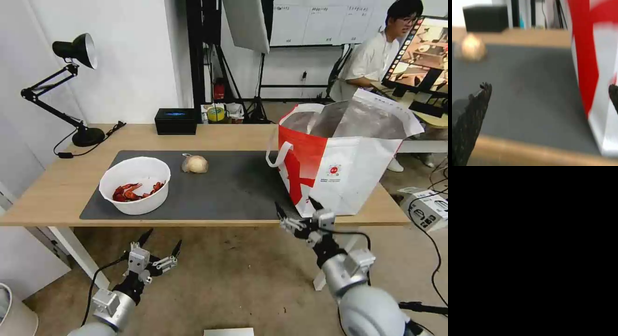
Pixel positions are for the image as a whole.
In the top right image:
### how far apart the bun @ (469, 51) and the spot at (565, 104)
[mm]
331

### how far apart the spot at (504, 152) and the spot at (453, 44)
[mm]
488

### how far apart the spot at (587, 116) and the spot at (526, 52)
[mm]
296

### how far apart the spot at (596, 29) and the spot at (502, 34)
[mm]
530

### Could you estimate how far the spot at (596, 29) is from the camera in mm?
191

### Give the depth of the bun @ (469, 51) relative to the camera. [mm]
447

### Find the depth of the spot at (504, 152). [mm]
211

